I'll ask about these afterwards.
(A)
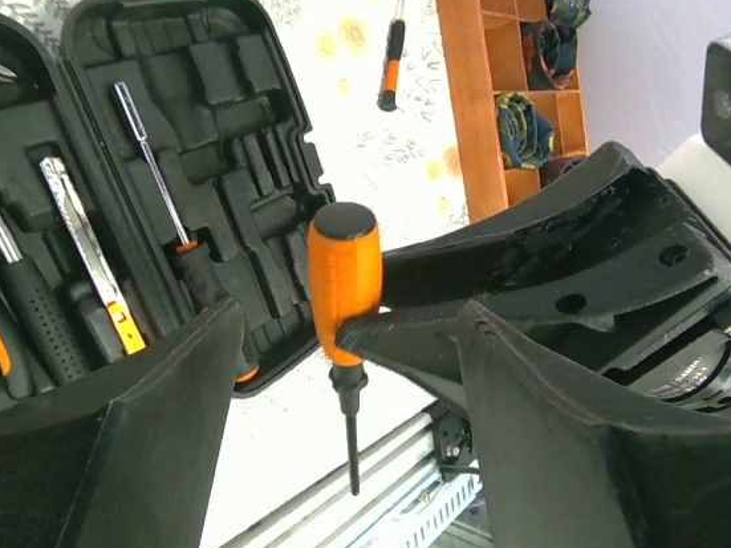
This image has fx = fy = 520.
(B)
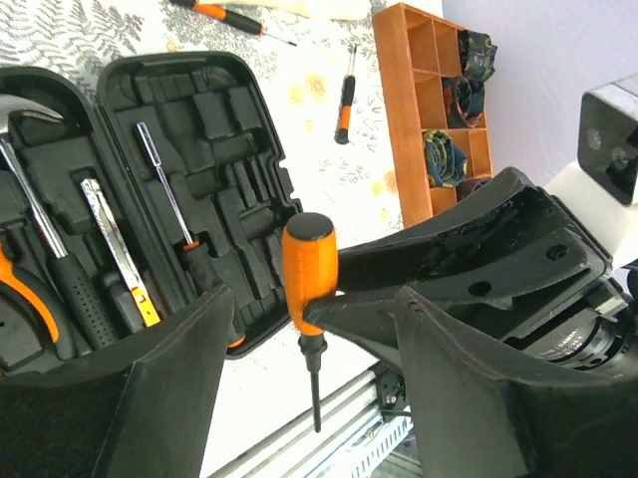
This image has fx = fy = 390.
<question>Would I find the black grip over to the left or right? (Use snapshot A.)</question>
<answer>left</answer>
